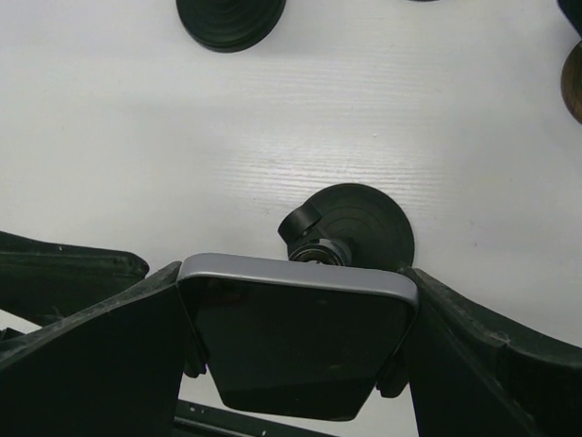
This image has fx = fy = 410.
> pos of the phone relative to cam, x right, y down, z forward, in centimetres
0.0, 2.9, 11.8
